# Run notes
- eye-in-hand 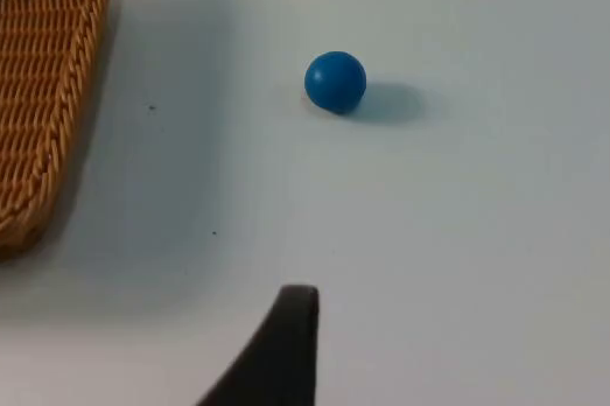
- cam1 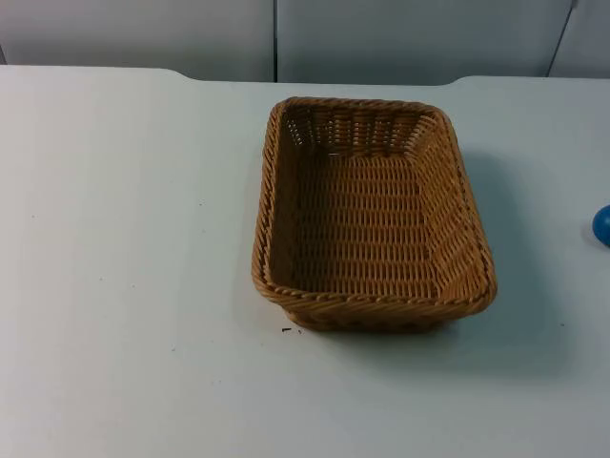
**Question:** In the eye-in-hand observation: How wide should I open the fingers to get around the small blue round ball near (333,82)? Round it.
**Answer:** 0.04 meters.

